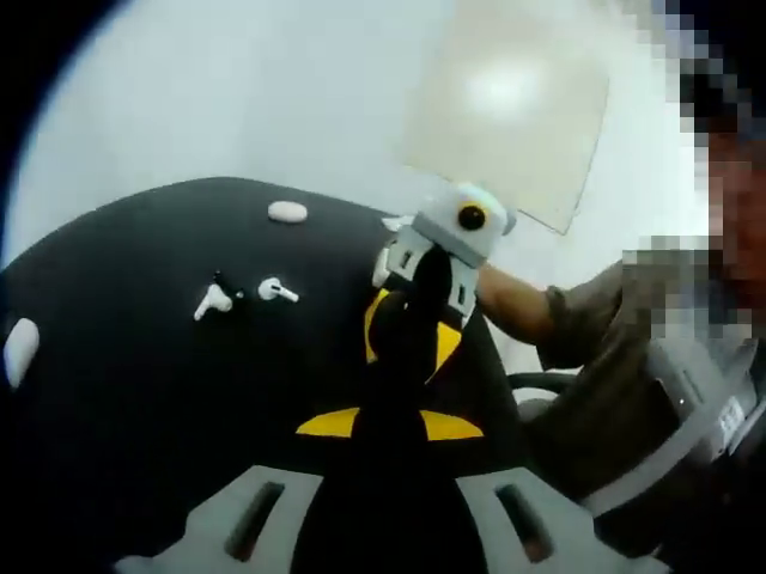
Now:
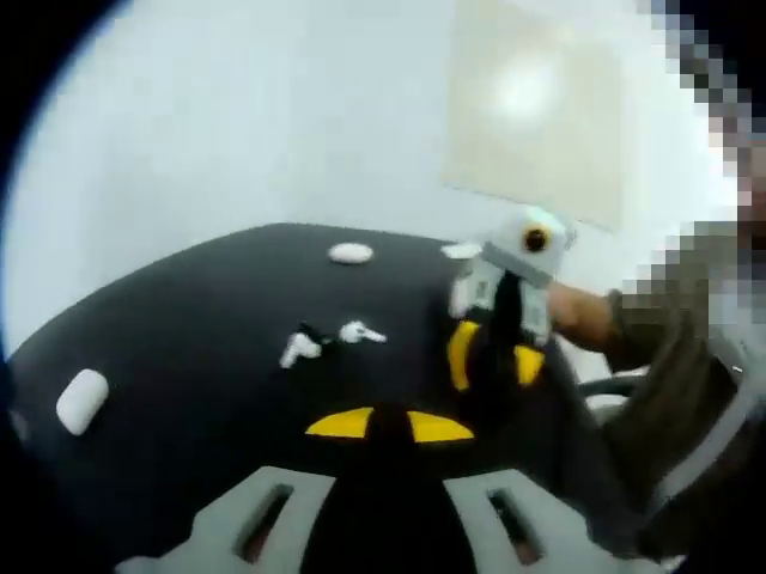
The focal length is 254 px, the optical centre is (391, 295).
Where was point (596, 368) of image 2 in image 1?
[528, 362]
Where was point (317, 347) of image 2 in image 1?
[229, 300]
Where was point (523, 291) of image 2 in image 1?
[454, 268]
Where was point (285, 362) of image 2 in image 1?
[197, 314]
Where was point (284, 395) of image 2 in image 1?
[190, 348]
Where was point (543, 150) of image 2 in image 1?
[507, 142]
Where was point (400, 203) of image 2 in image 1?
[349, 170]
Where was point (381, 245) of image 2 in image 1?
[320, 208]
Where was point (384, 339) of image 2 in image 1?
[296, 298]
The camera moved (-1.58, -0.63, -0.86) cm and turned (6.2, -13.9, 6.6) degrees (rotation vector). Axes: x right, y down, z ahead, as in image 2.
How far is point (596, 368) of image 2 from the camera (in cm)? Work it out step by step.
In image 1: (528, 362)
Lens distortion: too large to triangulate
Depth by eye ≈ 71.6 cm
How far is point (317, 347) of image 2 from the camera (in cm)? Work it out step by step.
In image 1: (229, 300)
Lens distortion: too large to triangulate
Depth by eye ≈ 18.2 cm
